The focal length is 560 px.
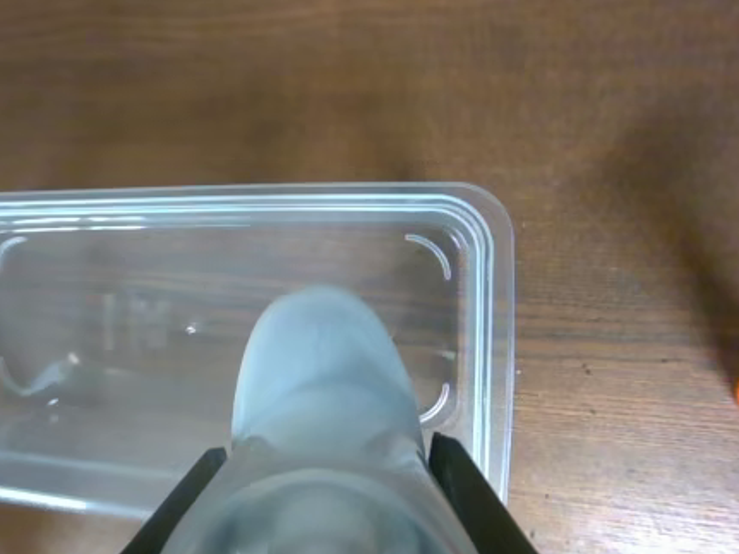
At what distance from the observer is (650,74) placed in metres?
0.277

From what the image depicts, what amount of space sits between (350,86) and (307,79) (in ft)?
0.078

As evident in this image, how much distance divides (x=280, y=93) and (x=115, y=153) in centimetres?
10.5

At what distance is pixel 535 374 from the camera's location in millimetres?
292

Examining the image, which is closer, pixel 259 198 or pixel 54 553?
pixel 259 198

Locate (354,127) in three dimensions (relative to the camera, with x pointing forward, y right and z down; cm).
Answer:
(29.4, -0.9, -7.9)

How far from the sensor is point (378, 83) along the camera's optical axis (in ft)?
0.955

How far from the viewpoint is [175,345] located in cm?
31.3

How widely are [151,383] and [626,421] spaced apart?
0.254 m

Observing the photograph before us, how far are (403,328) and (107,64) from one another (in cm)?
22.9

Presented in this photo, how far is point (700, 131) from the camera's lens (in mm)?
276

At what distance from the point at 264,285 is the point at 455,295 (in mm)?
102

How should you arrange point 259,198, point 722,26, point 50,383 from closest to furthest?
point 259,198, point 722,26, point 50,383

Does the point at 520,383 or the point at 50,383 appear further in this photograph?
the point at 50,383

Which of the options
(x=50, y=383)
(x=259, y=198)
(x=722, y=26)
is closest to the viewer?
(x=259, y=198)

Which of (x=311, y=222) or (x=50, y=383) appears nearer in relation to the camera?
(x=311, y=222)

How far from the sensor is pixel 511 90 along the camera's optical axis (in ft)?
0.933

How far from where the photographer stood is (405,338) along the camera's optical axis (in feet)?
0.977

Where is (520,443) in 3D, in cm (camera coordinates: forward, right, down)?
(29.4, 7.6, 8.5)

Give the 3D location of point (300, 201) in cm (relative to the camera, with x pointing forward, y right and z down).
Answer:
(20.9, -2.6, -2.9)

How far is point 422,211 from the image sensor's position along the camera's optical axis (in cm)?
20.3

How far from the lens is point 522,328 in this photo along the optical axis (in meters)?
0.291

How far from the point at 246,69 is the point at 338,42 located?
53 mm
